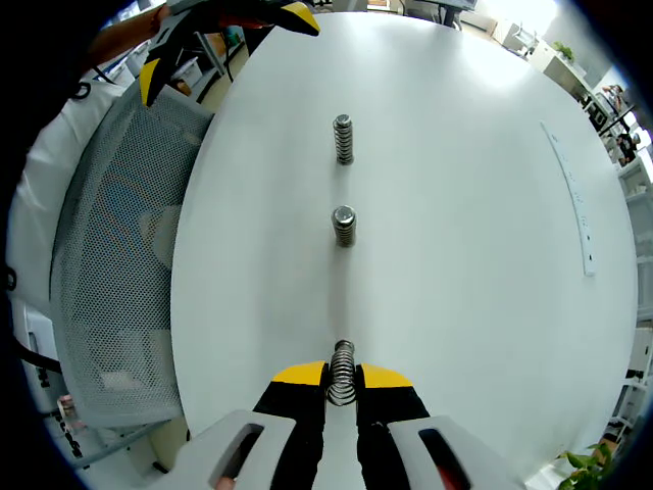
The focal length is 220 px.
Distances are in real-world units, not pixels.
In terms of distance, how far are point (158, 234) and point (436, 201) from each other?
0.32 meters

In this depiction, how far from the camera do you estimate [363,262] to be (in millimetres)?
183

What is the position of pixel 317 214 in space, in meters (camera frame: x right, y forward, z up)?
(-0.017, 0.191, 0.042)

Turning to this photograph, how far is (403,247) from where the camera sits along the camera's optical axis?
0.600 feet

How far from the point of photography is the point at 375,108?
208 millimetres

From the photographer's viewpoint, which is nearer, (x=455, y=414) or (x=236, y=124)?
(x=455, y=414)

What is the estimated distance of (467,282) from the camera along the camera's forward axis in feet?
0.57

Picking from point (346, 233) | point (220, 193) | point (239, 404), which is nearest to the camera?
point (346, 233)

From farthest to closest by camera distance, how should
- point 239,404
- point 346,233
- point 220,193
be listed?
point 220,193 → point 239,404 → point 346,233

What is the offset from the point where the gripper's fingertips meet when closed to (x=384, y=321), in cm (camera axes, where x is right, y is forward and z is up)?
(3.6, 4.9, 1.2)

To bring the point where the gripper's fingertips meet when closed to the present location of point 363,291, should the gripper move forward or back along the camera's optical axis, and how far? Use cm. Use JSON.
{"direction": "forward", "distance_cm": 5.4}

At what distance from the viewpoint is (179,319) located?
0.18 metres

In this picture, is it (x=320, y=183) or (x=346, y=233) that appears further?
(x=320, y=183)

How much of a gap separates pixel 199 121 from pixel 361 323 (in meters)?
0.34

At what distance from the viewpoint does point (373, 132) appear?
202mm

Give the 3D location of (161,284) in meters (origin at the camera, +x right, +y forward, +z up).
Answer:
(-0.215, 0.202, -0.028)

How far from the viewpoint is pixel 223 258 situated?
0.627 feet

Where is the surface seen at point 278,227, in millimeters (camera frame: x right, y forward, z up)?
(-54, 192, 31)

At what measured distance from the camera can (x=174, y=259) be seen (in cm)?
19.4

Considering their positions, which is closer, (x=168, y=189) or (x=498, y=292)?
(x=498, y=292)

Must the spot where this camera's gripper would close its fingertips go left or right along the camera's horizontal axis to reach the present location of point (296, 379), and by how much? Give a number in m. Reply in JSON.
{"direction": "left", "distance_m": 0.021}

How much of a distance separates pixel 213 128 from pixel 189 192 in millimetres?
102

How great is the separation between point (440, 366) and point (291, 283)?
0.16 m

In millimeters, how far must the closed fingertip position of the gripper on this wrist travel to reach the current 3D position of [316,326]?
56

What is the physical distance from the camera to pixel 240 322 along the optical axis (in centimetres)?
18.1

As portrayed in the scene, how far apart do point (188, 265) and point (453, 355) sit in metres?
0.28

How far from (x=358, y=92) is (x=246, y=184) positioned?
0.601 feet
